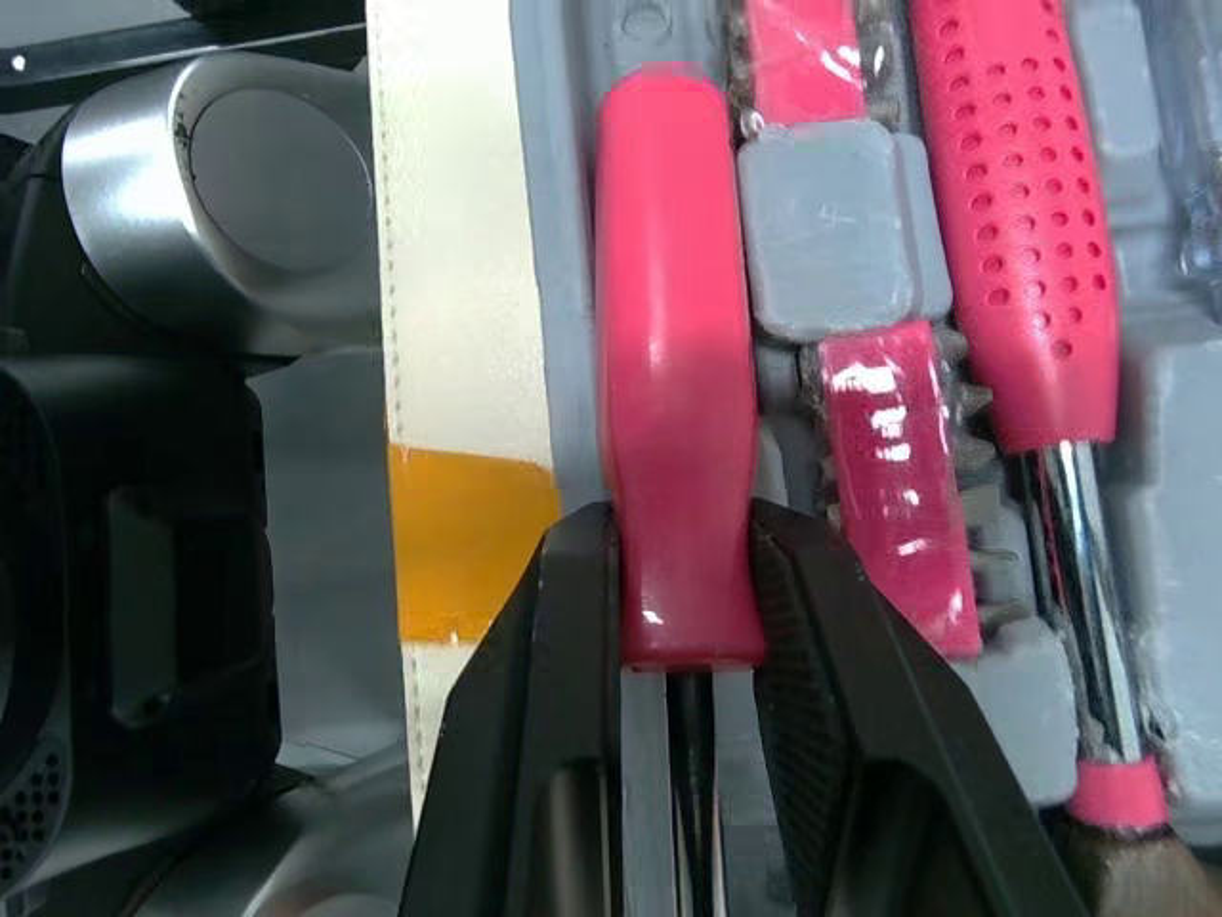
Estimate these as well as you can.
Question: The pink handle width in centimetres? Number only.
Answer: 2.0

Question: How far into the scene is the pink handle, counting from the camera in centimetres? Number only.
Answer: 9.5

